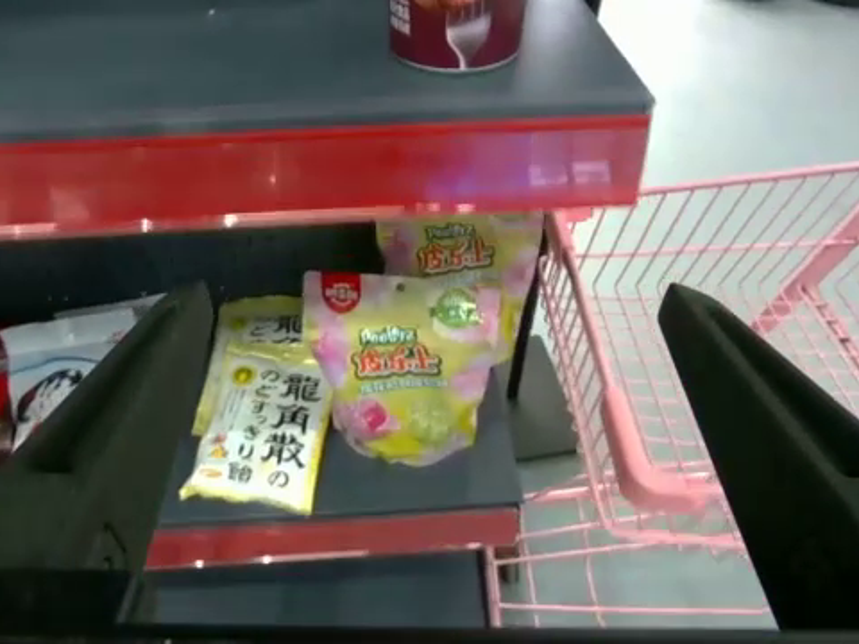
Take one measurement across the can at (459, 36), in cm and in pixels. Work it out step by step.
True size ≈ 5.9 cm
Edge pixels: (391, 36), (519, 36)
Size in pixels = 519 − 391 = 128 px
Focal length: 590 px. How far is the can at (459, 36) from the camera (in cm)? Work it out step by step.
Distance = focal length × true size ÷ size in pixels = 590 × 5.9 ÷ 128 = 27.2 cm
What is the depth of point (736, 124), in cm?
215.0
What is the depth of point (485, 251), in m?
0.604
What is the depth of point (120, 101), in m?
0.263
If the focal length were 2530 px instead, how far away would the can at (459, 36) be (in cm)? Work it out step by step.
Distance = focal length × true size ÷ size in pixels = 2530 × 5.9 ÷ 128 = 116.6 cm
